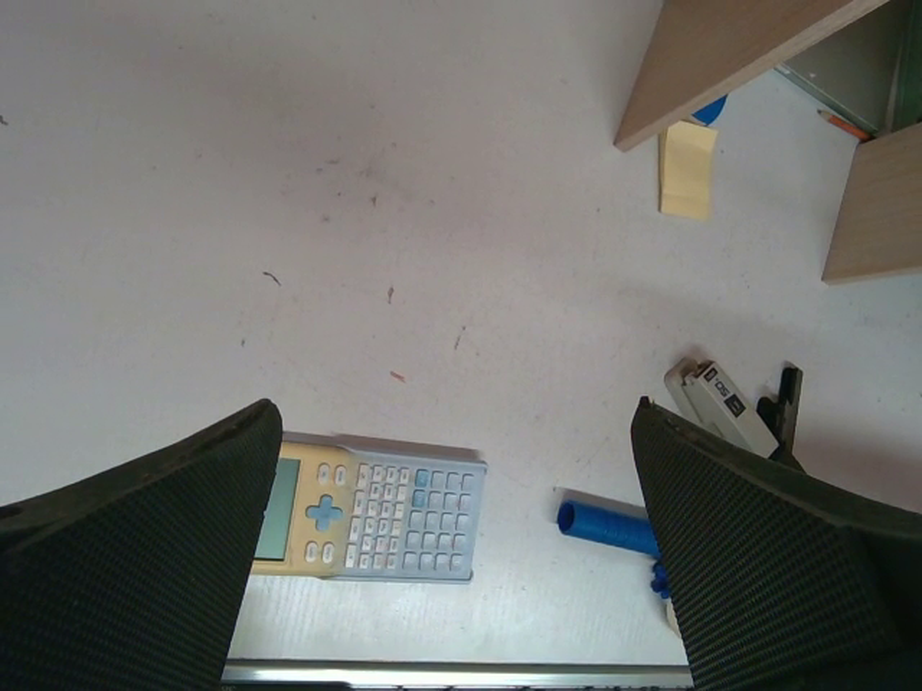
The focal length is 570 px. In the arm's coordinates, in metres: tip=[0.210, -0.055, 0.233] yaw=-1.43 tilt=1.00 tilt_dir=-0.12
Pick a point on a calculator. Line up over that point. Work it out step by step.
Calculator: at (360, 510)
Where the gripper would land: (326, 397)
Gap right in the image ~ 0.018 m
Gap up in the image ~ -0.069 m
Image right, in the arm's axes = (cos(yaw), sin(yaw)) = (cos(-1.43), sin(-1.43)) = (0.140, -0.990)
Image up, in the arm's axes = (-sin(yaw), cos(yaw)) = (0.990, 0.140)
Move = gap right * image right + gap up * image up = 0.018 * (0.140, -0.990) + (-0.069) * (0.990, 0.140) = (-0.066, -0.027) m
Target = tip + move = (0.210, -0.055) + (-0.066, -0.027) = (0.144, -0.082) m
Distance to move = sqrt((-0.066)**2 + (-0.027)**2) = 0.071 m
Lined up to begin with (within 0.02 m)? 0.071 >= 0.02, so no
